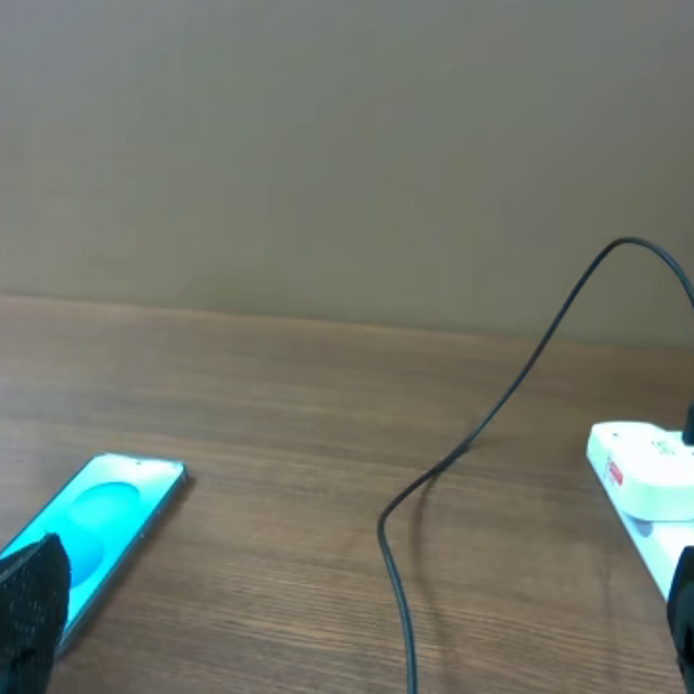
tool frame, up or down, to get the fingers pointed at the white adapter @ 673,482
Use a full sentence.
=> In the gripper's frame, the vertical direction toward the white adapter @ 673,482 is down.
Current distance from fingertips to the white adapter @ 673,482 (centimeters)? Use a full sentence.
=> The gap from the gripper tips to the white adapter @ 673,482 is around 29.1 centimetres.
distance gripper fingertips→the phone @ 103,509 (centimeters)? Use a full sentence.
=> The phone @ 103,509 lies roughly 32.3 centimetres from the fingertips.
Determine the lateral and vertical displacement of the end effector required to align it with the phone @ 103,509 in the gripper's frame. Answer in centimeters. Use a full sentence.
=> The alignment correction needed for the phone @ 103,509 in the gripper frame is 16.0 centimetres left and 17.1 centimetres down.
